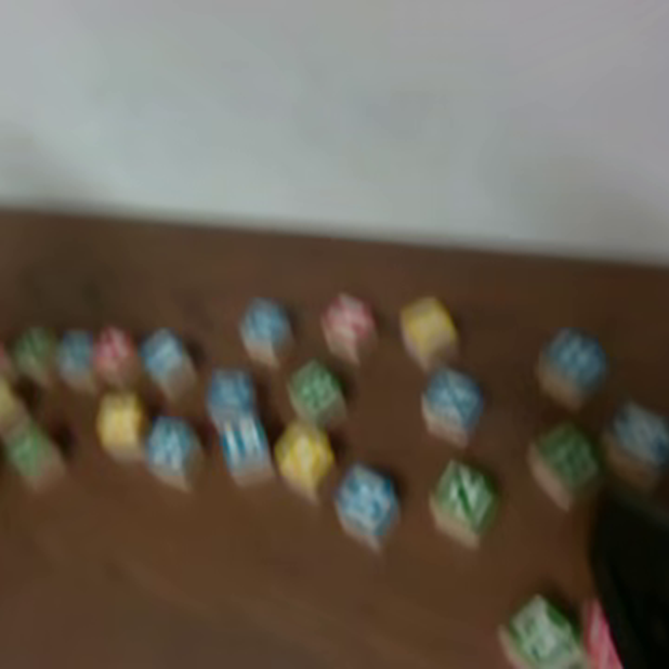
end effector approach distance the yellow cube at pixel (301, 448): 29.2 centimeters.
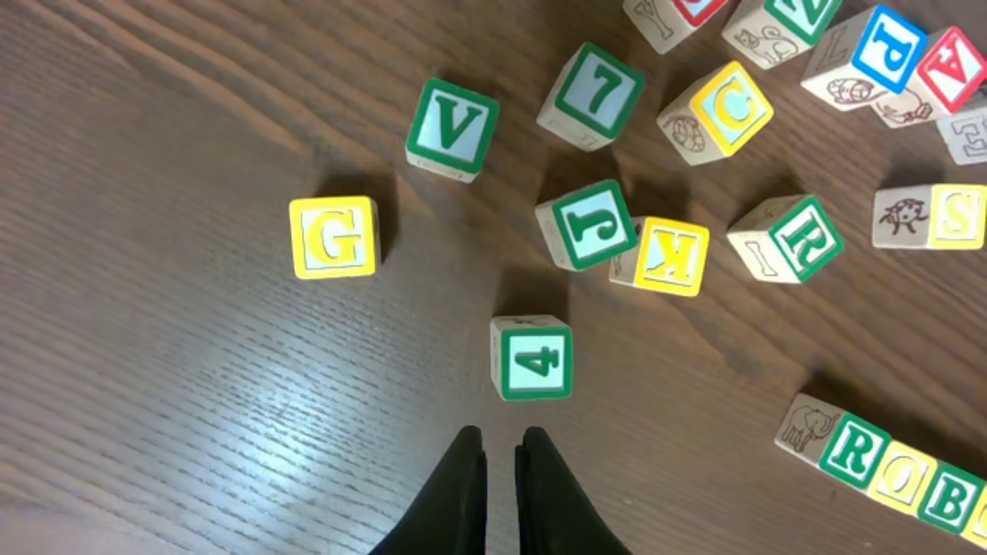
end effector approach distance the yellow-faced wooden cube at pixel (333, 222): 10.8 centimeters.
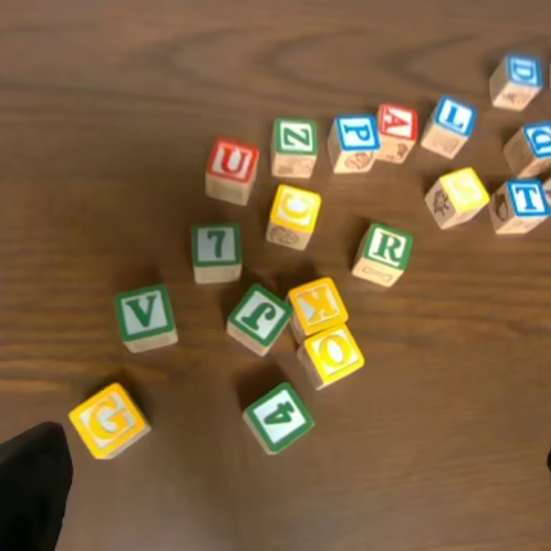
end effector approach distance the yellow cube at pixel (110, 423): 13.5 centimeters.
